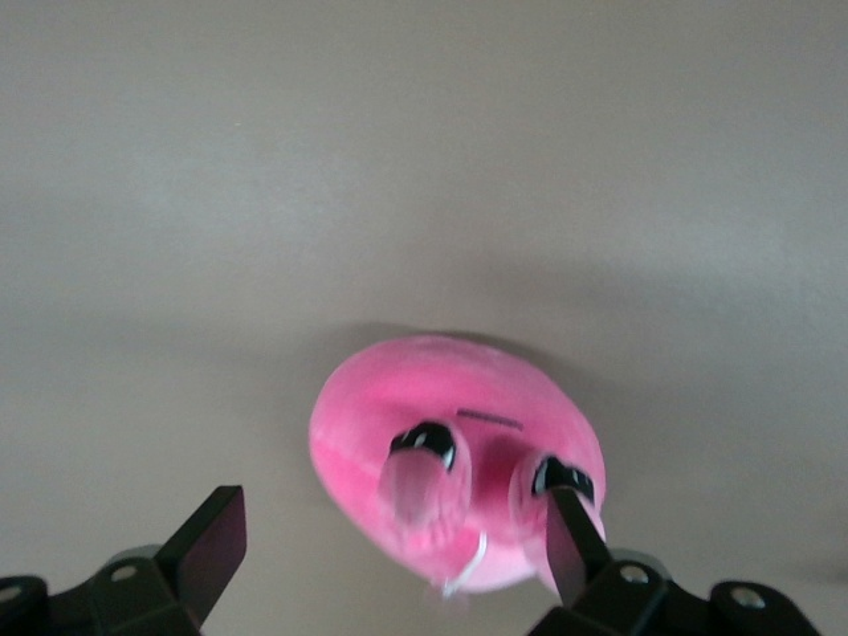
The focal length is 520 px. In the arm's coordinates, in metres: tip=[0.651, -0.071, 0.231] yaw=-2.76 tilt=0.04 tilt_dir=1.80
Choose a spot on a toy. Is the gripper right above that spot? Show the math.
Toy: pixel (451, 439)
Going straight down, the gripper lands at: (406, 439)
Offset right in the image: about 0.021 m
Offset up in the image: about -0.001 m
Image right, in the arm's axes = (cos(yaw), sin(yaw)) = (cos(-2.76), sin(-2.76)) = (-0.928, -0.372)
Image up, in the arm's axes = (-sin(yaw), cos(yaw)) = (0.372, -0.928)
Move = offset right * image right + offset up * image up = 0.021 * (-0.928, -0.372) + (-0.001) * (0.372, -0.928) = (-0.020, -0.007) m
Goal = tip + move = (0.651, -0.071) + (-0.020, -0.007) = (0.631, -0.078) m
Length of the move = sqrt((-0.020)^2 + (-0.007)^2) = 0.021 m
Lined up (within 0.02 m)? 0.021 >= 0.02, so no
